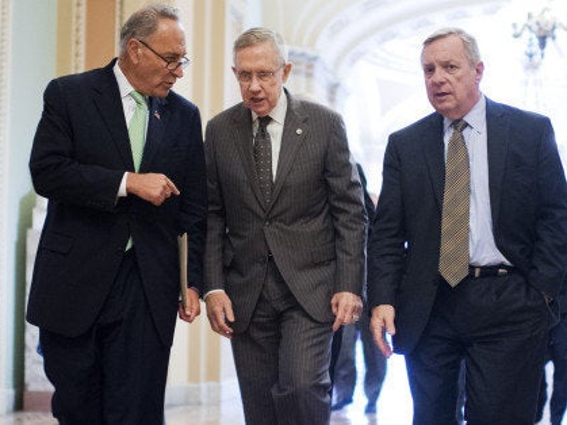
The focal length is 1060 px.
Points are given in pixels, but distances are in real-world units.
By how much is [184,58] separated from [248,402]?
3.87 ft

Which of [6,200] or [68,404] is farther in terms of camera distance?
[6,200]

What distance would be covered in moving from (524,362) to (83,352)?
135 cm

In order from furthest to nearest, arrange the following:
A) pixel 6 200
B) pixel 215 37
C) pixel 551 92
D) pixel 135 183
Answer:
pixel 551 92
pixel 215 37
pixel 6 200
pixel 135 183

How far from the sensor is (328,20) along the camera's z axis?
1417cm

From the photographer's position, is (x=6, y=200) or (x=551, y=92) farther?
(x=551, y=92)

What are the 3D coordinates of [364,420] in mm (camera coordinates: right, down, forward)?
(562, 1439, 7319)

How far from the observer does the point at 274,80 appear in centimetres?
347

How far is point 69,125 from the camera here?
3195 millimetres

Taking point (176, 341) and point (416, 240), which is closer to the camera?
point (416, 240)

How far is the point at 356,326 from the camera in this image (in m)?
8.29

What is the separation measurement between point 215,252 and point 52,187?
27.7 inches

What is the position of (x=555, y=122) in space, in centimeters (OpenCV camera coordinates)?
(602, -199, 2344)

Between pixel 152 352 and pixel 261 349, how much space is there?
1.64 ft

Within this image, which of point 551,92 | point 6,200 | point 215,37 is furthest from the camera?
point 551,92

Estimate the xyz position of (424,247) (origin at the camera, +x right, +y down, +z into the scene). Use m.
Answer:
(0.45, 0.11, 3.41)

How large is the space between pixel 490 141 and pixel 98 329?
4.51ft

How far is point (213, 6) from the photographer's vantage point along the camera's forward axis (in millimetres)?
8617

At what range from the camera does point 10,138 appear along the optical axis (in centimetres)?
722

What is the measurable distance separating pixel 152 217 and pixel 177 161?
0.69ft

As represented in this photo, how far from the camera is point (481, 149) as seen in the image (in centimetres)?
342

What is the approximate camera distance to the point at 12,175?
730cm

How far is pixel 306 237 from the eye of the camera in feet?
11.6
